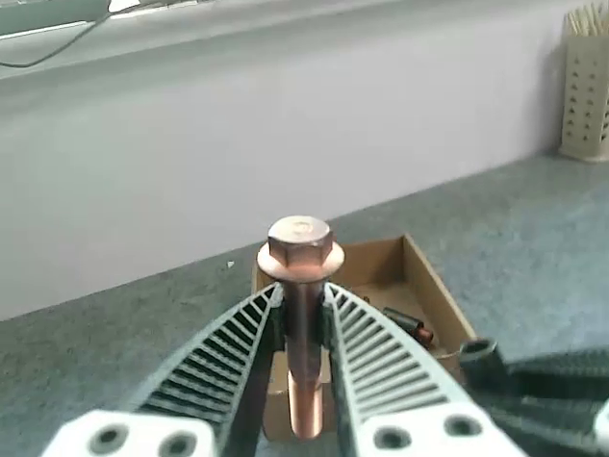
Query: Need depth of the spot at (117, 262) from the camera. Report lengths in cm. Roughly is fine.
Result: Maybe 49 cm.
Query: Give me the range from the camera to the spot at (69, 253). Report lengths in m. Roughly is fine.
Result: The spot at (69, 253) sits about 0.47 m away.
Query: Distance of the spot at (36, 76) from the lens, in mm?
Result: Roughly 389 mm from the viewpoint.
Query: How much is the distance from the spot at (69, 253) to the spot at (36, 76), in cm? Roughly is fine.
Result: I get 18 cm.
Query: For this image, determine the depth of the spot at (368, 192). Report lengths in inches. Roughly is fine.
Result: 22 in.
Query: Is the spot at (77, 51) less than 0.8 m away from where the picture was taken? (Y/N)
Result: Y
